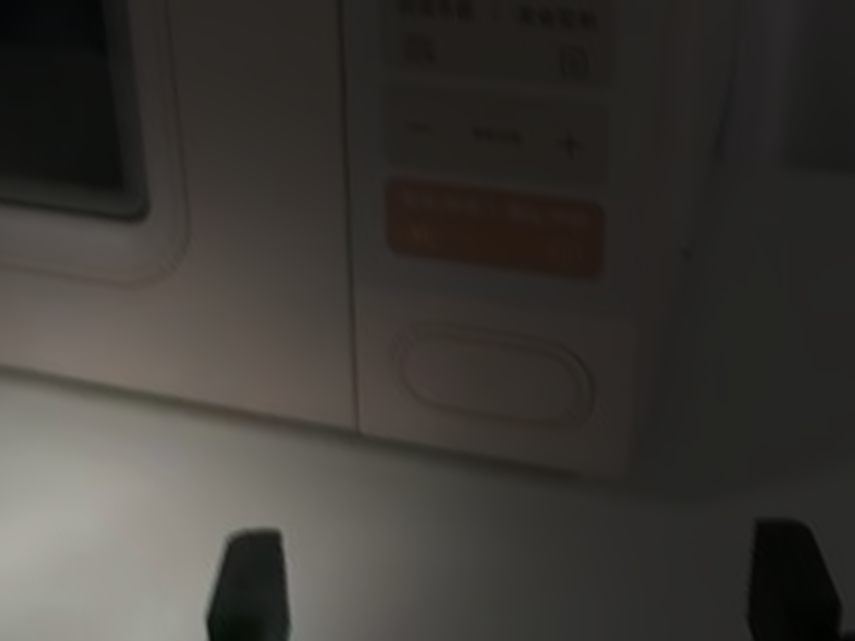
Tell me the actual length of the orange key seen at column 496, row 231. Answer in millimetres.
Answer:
58 mm.
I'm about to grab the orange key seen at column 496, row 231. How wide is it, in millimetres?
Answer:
22 mm.
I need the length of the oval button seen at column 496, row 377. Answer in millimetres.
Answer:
57 mm.
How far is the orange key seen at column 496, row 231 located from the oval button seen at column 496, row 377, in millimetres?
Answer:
46 mm.
